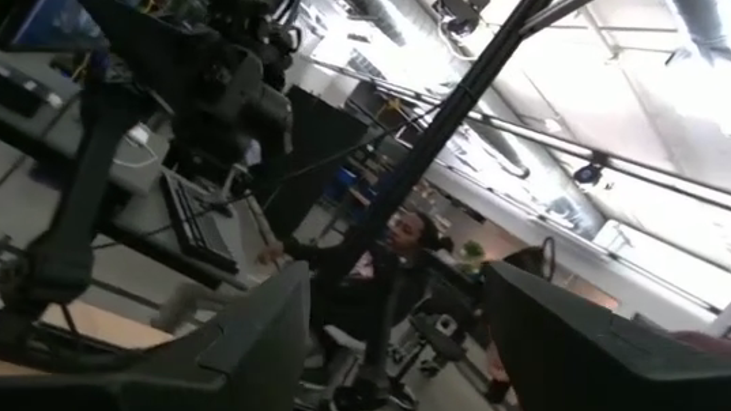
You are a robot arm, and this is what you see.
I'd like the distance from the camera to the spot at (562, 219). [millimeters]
roughly 5354 mm
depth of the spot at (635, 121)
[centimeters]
roughly 395.0 cm
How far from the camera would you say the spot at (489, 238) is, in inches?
roughly 213.5 in
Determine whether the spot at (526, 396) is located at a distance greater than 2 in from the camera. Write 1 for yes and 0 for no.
1
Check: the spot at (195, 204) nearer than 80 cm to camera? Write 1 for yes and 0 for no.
0
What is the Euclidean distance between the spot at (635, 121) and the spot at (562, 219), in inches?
roughly 66.0 in
